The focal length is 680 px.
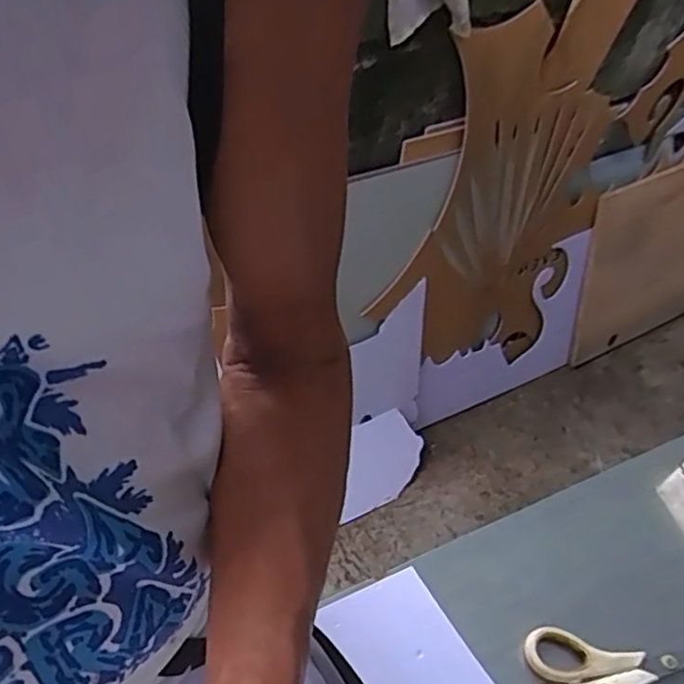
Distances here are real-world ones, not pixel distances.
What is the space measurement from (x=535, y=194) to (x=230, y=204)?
1.311 meters

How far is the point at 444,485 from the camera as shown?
153.7 cm

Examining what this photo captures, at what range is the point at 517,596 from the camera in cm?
54.5

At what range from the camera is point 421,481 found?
154.2 cm

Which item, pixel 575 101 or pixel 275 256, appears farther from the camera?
pixel 575 101

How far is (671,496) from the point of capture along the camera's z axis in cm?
66.9

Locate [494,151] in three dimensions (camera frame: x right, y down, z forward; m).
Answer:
(0.269, -0.334, 1.377)

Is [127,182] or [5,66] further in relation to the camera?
[127,182]

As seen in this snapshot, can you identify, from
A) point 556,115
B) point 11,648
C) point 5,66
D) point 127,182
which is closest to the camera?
point 5,66

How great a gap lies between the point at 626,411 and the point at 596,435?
0.124 metres

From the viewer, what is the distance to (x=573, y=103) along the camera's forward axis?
1459mm

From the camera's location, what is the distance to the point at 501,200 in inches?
57.28

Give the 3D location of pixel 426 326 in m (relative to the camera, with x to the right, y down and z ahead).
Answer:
(0.171, -0.023, 1.488)

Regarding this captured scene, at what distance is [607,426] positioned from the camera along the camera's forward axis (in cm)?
177.7

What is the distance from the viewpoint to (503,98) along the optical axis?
1.326 m

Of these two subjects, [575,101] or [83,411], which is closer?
[83,411]

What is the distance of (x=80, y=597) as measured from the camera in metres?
0.279

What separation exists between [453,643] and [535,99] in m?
1.113

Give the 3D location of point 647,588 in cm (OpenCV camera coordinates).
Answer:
(25.7, 21.2, 58.6)

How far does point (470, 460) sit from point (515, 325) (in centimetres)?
34.0

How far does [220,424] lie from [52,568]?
0.121 metres

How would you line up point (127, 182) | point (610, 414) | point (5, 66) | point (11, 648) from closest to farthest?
1. point (5, 66)
2. point (127, 182)
3. point (11, 648)
4. point (610, 414)

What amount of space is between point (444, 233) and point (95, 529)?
121.0 cm
